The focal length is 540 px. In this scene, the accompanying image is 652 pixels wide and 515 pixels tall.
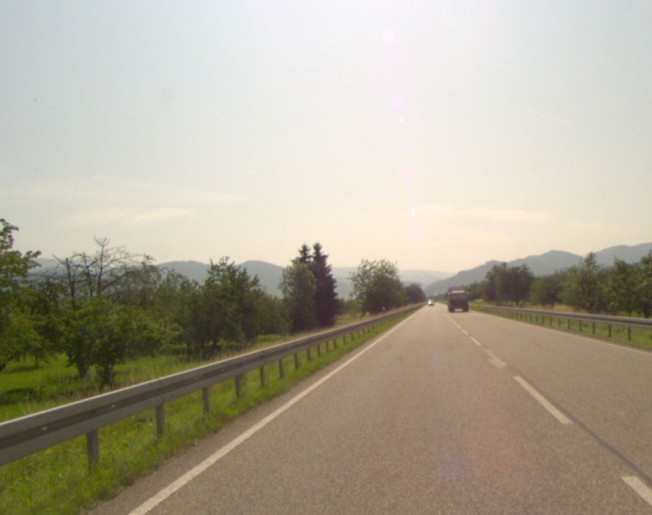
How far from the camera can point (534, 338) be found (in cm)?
1985

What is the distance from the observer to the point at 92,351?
34.3 m

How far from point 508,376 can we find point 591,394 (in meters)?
2.63

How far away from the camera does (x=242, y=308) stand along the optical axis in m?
54.5

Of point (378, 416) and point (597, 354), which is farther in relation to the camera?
point (597, 354)

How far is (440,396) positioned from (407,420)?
1.85 meters

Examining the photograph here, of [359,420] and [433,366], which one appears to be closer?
[359,420]

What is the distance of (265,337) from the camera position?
235ft

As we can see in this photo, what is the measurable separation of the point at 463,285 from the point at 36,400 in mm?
53371

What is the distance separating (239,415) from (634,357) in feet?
32.6

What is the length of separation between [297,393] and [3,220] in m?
19.5

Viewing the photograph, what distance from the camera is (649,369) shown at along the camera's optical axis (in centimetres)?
1038

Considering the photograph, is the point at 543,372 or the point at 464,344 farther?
the point at 464,344

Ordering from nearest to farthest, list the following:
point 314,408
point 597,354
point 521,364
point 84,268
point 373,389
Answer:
point 314,408 < point 373,389 < point 521,364 < point 597,354 < point 84,268

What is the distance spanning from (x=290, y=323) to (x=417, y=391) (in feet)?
204

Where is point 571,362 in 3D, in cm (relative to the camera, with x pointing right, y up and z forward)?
(602, -254, 1222)

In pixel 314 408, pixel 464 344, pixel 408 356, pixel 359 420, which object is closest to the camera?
pixel 359 420

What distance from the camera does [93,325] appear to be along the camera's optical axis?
1501 inches

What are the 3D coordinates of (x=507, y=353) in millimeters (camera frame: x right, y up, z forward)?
(5455, -2838, 15257)

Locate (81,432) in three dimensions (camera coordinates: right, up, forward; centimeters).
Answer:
(-220, -165, 550)

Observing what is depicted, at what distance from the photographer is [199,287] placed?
2452 inches

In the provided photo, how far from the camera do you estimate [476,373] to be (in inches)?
453

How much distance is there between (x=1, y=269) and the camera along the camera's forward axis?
1035 inches
